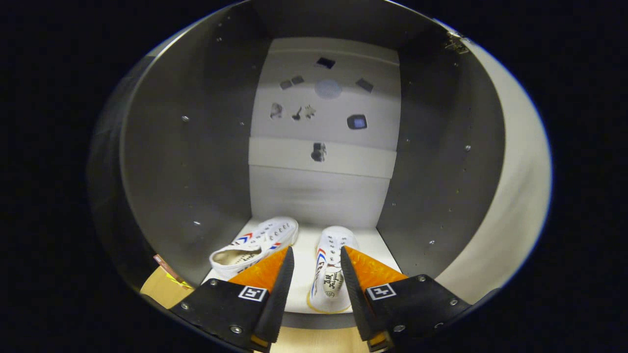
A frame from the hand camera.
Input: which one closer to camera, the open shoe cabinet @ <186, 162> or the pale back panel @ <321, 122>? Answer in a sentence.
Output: The open shoe cabinet is closest.
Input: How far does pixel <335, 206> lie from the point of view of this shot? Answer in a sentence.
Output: Its depth is about 39.2 cm.
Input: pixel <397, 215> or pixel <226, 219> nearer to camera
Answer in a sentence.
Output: The closer one is pixel <226, 219>.
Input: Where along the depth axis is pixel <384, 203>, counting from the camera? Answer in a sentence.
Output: That's 38.4 cm.
